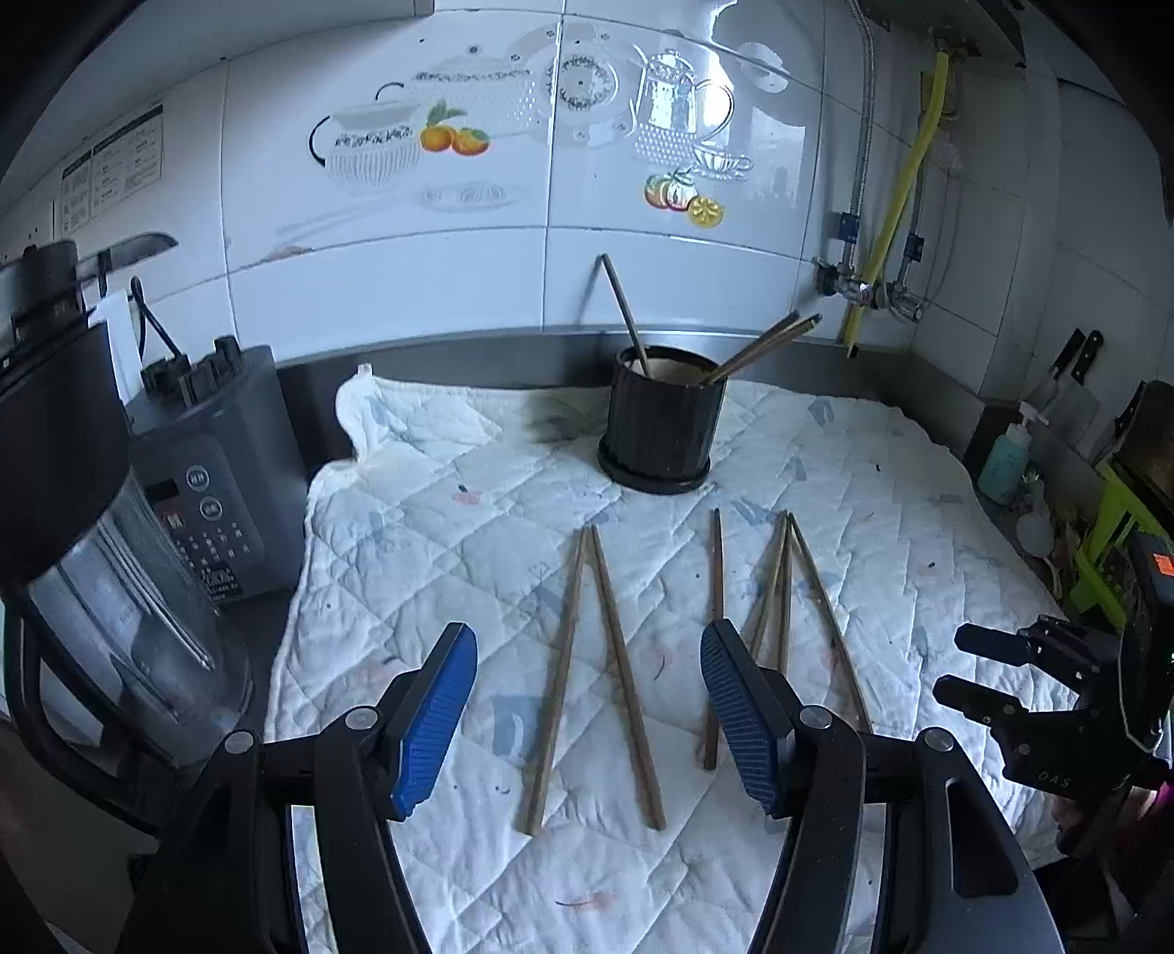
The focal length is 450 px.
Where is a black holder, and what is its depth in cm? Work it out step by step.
Location: (654, 448)
Endpoints: (609, 410), (714, 430)
Span in pixels = √((714 - 609)² + (430 - 410)²) = 107 px
Real span ≈ 9.8 cm
Distance from the camera = focal length × real span / span in pixels = 450 × 9.8 / 107 = 41.2 cm
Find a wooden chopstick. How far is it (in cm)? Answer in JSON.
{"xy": [646, 763], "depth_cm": 21.8}
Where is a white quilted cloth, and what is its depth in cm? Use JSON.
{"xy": [462, 498], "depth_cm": 38.8}
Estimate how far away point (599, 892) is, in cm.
16.1
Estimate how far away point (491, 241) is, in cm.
37.5
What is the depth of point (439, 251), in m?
0.36
